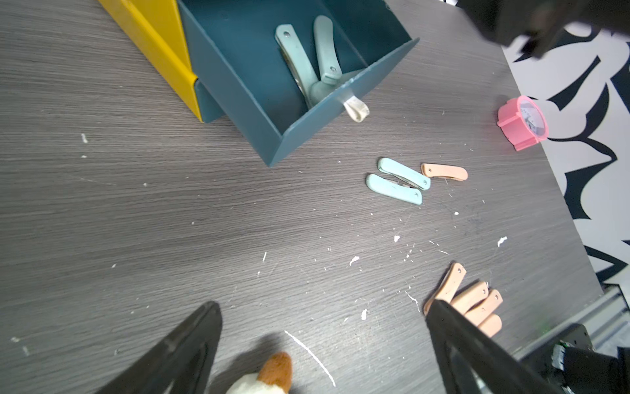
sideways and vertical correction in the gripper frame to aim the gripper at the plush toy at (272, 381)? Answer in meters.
0.041m to the left; 0.135m down
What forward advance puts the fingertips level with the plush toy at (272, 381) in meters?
0.037m
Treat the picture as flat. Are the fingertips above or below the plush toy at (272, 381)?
above
